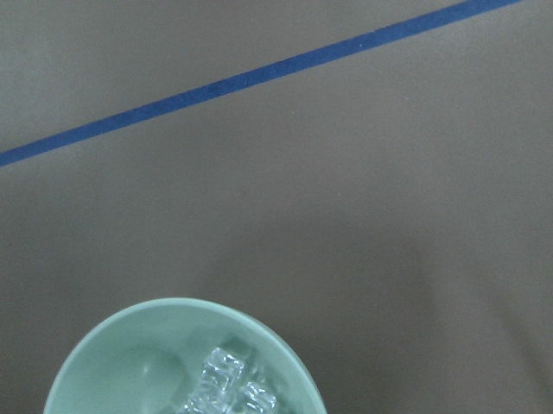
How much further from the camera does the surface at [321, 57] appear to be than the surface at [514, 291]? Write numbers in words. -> four centimetres
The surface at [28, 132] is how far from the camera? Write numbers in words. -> twenty-eight centimetres
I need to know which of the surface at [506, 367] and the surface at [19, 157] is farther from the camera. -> the surface at [19, 157]
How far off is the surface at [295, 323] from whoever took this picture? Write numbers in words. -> twenty-two centimetres
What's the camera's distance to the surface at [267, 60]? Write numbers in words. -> twenty-four centimetres
